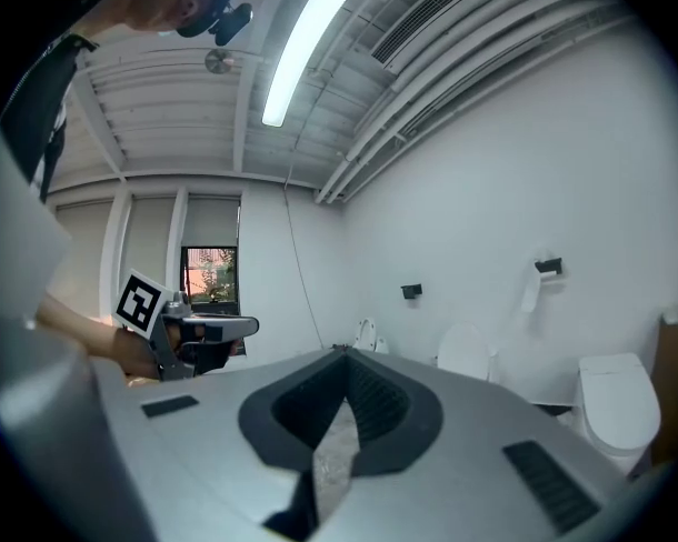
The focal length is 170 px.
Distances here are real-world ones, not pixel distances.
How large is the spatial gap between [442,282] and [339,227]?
1.843 m

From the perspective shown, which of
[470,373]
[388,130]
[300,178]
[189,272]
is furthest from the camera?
[300,178]

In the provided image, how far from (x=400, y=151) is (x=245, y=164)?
6.574ft

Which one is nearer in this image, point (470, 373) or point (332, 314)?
point (470, 373)

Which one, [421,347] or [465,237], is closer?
[465,237]

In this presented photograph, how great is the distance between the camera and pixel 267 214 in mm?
2203

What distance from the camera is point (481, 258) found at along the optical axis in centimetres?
105.0

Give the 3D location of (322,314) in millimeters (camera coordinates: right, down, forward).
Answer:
(-225, 613, 2296)

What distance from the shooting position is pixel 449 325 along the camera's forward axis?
129.1cm

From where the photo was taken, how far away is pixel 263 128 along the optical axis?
1472 millimetres

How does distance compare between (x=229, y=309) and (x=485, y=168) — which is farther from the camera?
(x=229, y=309)

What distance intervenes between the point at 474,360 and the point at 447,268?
2.563 feet

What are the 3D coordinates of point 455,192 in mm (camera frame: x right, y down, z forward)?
(1002, -673, 1189)

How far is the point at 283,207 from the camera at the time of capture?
234.1 cm

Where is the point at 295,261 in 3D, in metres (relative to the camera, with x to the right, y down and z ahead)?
(-0.604, -0.128, 2.267)

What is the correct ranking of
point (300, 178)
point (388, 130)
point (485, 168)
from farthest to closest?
point (300, 178) > point (388, 130) > point (485, 168)

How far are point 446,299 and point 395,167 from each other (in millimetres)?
1585

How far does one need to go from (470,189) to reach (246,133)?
2402mm

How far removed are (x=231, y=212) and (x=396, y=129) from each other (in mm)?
2351

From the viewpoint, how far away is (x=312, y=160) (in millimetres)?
2123

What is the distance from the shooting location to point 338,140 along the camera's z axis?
5.967ft

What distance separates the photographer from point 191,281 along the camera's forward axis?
1843mm

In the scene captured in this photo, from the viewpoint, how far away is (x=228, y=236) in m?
2.084
